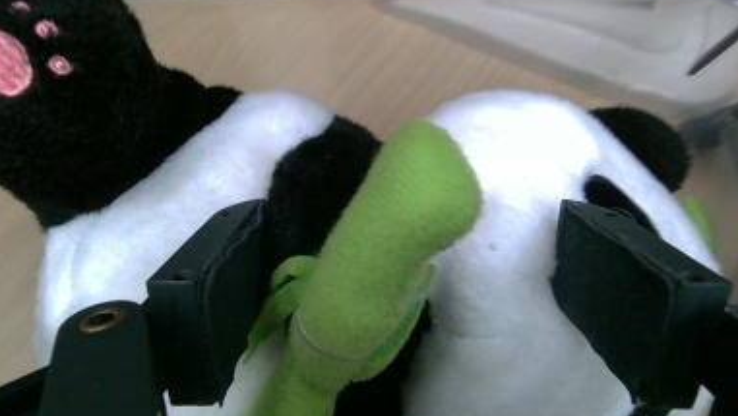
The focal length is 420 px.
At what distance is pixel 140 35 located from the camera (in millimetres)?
93

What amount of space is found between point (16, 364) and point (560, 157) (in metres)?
0.24

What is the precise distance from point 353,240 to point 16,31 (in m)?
0.08

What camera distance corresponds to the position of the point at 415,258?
0.06 metres

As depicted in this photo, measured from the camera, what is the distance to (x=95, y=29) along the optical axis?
0.280 ft

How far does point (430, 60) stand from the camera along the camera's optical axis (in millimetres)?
254

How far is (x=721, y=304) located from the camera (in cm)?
6.4

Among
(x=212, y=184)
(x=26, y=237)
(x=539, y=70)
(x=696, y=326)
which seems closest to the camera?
(x=696, y=326)

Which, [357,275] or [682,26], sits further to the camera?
[682,26]

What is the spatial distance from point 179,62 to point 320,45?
8.4 cm

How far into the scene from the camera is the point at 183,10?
0.858ft

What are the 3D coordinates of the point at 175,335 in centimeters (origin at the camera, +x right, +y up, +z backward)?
(-3.0, -2.0, -6.5)

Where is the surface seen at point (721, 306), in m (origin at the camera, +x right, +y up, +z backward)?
(0.055, -0.015, -0.064)

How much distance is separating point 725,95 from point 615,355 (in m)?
0.26

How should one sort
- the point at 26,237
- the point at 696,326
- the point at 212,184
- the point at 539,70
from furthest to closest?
the point at 539,70, the point at 26,237, the point at 212,184, the point at 696,326

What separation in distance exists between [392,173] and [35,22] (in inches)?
3.01

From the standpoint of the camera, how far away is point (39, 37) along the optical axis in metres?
0.08

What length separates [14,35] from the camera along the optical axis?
81 mm

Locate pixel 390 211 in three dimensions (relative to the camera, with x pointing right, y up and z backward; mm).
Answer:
(3, -1, -62)

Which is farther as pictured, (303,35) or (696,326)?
(303,35)

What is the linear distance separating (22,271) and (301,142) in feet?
0.64

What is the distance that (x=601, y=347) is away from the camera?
0.08 metres

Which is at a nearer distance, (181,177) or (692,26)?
(181,177)
